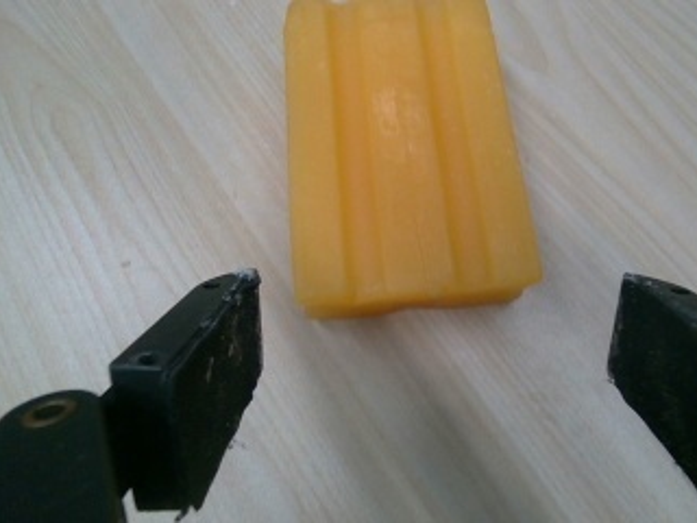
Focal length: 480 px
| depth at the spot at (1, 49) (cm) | 20.1 |
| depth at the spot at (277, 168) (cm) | 18.0 |
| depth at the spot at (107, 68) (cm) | 19.6 |
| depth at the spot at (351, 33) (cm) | 15.6 |
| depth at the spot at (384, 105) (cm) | 14.9 |
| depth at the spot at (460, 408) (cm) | 15.2 |
